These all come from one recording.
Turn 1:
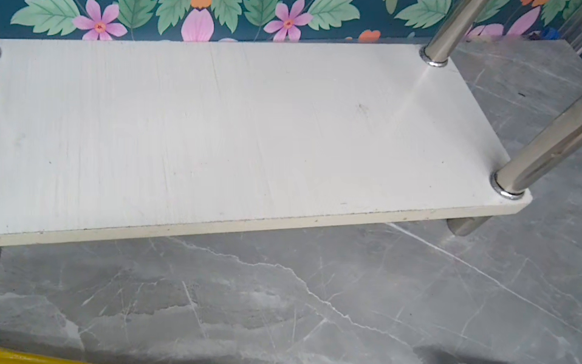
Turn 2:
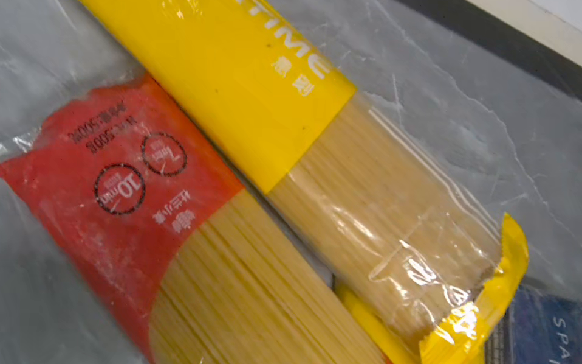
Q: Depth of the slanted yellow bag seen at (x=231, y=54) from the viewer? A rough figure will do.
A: 198 mm
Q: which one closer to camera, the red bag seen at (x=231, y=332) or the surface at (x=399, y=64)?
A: the red bag seen at (x=231, y=332)
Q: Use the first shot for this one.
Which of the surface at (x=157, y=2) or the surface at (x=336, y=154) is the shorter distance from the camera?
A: the surface at (x=336, y=154)
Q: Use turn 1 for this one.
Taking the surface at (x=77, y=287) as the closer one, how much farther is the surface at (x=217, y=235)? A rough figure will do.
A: 72 mm
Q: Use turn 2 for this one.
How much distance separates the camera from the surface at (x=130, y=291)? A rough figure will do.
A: 149 mm
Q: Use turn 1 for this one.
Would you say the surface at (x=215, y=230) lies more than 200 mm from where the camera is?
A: yes
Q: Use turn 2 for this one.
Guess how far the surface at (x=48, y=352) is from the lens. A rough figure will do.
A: 150 mm
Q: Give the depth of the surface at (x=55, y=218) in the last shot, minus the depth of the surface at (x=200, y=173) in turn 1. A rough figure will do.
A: -179 mm
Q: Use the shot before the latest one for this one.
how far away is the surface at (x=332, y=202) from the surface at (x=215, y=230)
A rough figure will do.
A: 100 mm
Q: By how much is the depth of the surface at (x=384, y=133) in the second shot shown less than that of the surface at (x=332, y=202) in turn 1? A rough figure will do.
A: 133 mm
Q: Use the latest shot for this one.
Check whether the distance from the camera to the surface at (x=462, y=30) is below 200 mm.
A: no
